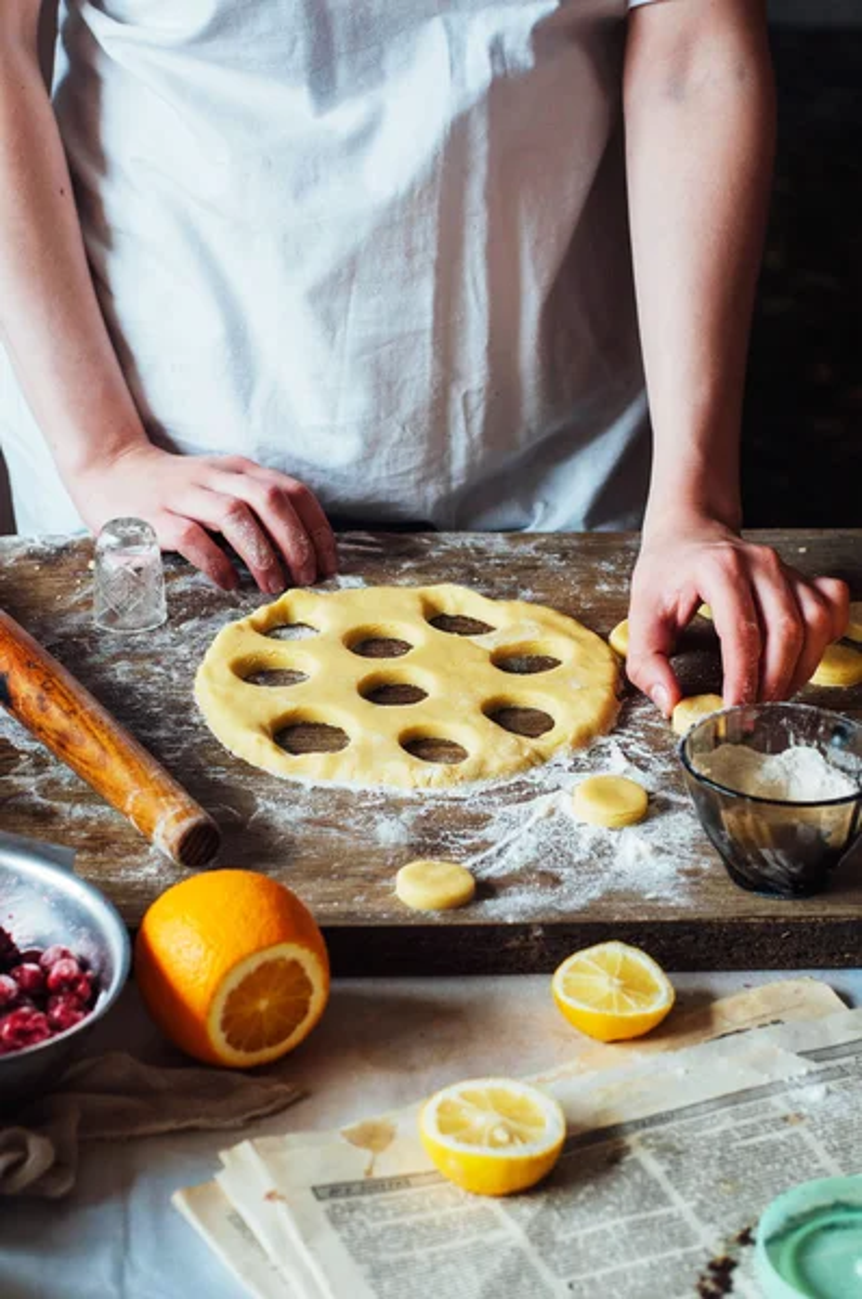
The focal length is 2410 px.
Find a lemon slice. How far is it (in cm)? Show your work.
Location: (492, 1135)
Edges: (419, 1129), (564, 1139)
Size in pixels = √((564 − 419)² + (1139 − 1129)²) = 145 px
Physical size ≈ 6.0 cm
Distance = focal length × physical size ÷ size in pixels = 2410 × 6.0 ÷ 145 = 99.7 cm
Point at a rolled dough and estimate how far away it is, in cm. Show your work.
Location: (425, 667)
Edges: (196, 685), (616, 685)
Size in pixels = 616 − 196 = 420 px
Physical size ≈ 23.6 cm
Distance = focal length × physical size ÷ size in pixels = 2410 × 23.6 ÷ 420 = 135.4 cm
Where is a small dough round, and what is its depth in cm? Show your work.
Location: (434, 886)
Edges: (395, 884), (475, 886)
Size in pixels = √((475 − 395)² + (886 − 884)²) = 80 px
Physical size ≈ 3.8 cm
Distance = focal length × physical size ÷ size in pixels = 2410 × 3.8 ÷ 80 = 114.5 cm
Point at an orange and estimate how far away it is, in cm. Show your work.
Location: (232, 968)
Edges: (170, 888), (293, 1046)
Size in pixels = √((293 − 170)² + (1046 − 888)²) = 200 px
Physical size ≈ 8.8 cm
Distance = focal length × physical size ÷ size in pixels = 2410 × 8.8 ÷ 200 = 106.0 cm
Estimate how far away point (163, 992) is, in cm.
105.2
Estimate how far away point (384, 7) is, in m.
1.428
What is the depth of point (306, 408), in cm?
152.1
